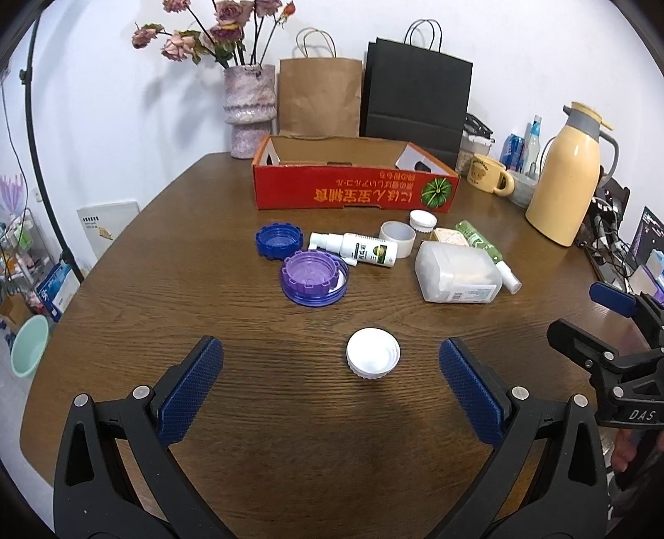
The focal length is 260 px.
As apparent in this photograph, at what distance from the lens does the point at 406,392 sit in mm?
170

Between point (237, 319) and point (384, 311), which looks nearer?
point (237, 319)

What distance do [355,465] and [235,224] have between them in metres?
0.31

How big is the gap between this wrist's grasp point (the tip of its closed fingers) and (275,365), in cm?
8.0

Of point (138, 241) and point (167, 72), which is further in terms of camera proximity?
point (167, 72)

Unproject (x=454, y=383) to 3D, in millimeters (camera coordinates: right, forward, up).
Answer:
(51, 88, -50)

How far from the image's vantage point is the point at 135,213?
73.7cm

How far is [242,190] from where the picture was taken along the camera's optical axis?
0.42 metres

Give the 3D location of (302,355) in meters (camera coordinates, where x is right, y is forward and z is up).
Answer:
(-0.022, 0.191, -0.073)

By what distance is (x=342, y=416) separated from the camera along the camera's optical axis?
0.15 metres

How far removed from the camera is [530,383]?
6.48 inches

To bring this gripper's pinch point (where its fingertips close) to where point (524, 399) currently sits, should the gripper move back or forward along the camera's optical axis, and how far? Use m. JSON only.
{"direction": "back", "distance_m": 0.077}

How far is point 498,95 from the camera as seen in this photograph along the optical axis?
0.53 m

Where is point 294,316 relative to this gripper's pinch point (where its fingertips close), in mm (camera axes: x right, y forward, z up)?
(-31, 90, -12)

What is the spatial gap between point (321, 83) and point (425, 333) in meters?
0.58

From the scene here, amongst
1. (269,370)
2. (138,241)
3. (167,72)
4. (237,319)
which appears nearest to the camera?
(269,370)

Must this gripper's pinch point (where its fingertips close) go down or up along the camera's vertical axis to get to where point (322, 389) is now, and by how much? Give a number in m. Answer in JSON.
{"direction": "down", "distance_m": 0.057}

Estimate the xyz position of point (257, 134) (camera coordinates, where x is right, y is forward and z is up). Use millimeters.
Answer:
(-173, 537, 305)

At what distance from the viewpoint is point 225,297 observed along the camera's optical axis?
0.23m

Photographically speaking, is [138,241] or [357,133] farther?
[357,133]

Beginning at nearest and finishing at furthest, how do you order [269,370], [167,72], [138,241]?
[269,370]
[138,241]
[167,72]

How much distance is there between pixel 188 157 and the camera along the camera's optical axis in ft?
2.12

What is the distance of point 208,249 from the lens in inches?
11.28

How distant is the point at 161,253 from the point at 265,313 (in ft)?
0.58

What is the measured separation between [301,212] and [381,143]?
0.30 meters

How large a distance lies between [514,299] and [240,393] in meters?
0.31

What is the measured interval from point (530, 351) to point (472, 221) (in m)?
0.26
